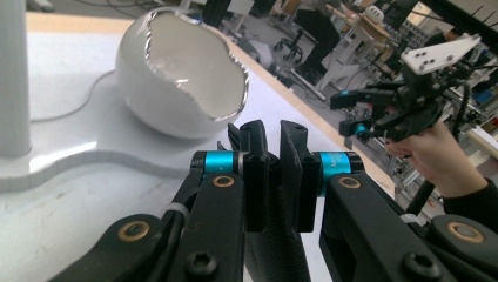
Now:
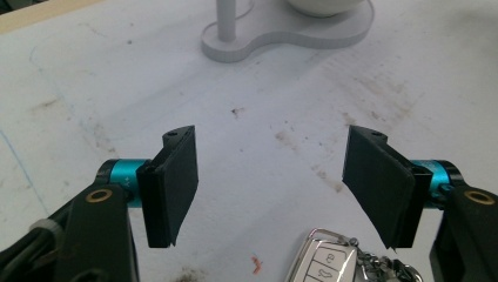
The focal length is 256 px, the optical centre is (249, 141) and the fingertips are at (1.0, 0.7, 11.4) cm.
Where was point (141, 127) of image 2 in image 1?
out of view
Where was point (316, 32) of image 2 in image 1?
[163, 157]
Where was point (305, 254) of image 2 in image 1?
out of view
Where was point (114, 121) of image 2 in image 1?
out of view
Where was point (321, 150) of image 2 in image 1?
out of view
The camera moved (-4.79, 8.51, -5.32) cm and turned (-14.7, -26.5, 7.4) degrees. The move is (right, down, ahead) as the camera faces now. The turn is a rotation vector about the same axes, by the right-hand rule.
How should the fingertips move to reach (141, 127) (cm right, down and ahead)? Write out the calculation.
Match in image 1: out of view, so can't triangulate
Depth by eye ~ 23.3 cm
Right of the camera = (x - centre x) * depth / focal length = (141 - 249) * 23.3 / 256 = -9.8 cm
Down from the camera = (y - centre y) * depth / focal length = (127 - 141) * 23.3 / 256 = -1.3 cm
Offset = (right, down, depth) - fingertips = (-9.8, -1.3, 23.3) - (1.0, 0.7, 11.4) = (-10.8, -2.0, 11.9) cm
Would closing now pinch that exact spot? no
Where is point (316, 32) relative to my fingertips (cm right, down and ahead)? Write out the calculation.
Match in image 1: (163, 157)
Lens distortion: small
Without the rotation = (163, 157) rotated by (14.7, 26.5, -7.4) degrees = (283, 93)
Disparity in y = 93 - 32 = 61 px
Pixels from centre = 93 - 141 = -48 px
Depth = (focal length * move down - pixels from centre * move ahead) / disparity = (256 * 8.51 - (-48) * (-5.32)) / 61 = (2178.56 - 255.36) / 61 = 1923.2 / 61 = 31.5 cm
Right of the camera ~ 8.4 cm
Down from the camera ~ -13.5 cm
Offset = (right, down, depth) - fingertips = (8.4, -13.5, 31.5) - (1.0, 0.7, 11.4) = (7.4, -14.2, 20.1) cm
Would closing now pinch that exact spot? no
